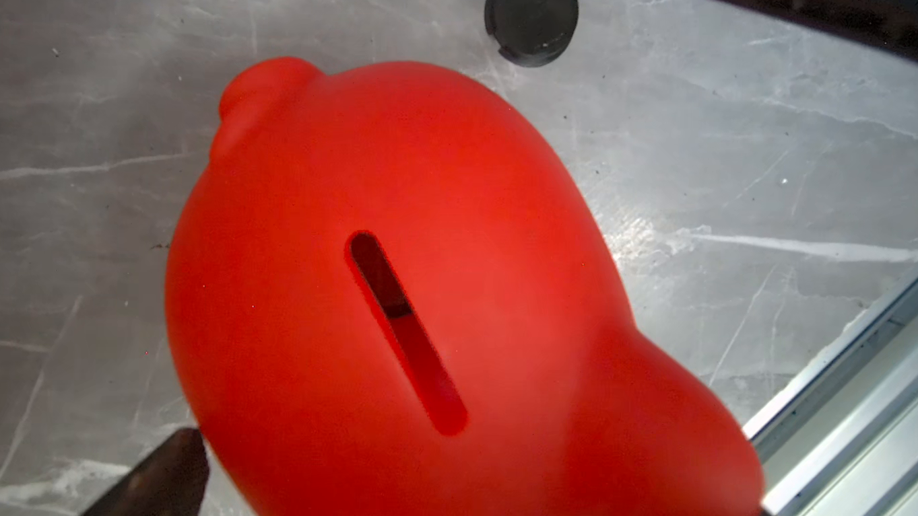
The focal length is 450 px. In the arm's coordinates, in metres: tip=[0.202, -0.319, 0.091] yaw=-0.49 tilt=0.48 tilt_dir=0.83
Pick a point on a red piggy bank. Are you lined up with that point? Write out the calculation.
Red piggy bank: pixel (380, 209)
Going straight down, the gripper lands at: (400, 335)
Error right in the image ≈ -0.010 m
Error up in the image ≈ 0.049 m
Image right, in the arm's axes = (cos(yaw), sin(yaw)) = (cos(-0.49), sin(-0.49)) = (0.882, -0.471)
Image up, in the arm's axes = (-sin(yaw), cos(yaw)) = (0.471, 0.882)
Move = error right · image right + error up · image up = -0.010 · (0.882, -0.471) + 0.049 · (0.471, 0.882) = (0.014, 0.048) m
New position = tip + move = (0.202, -0.319) + (0.014, 0.048) = (0.216, -0.271) m
Length of the move = √(0.014² + 0.048²) = 0.050 m
Lined up (within 0.02 m)? 0.050 ≥ 0.02, so no
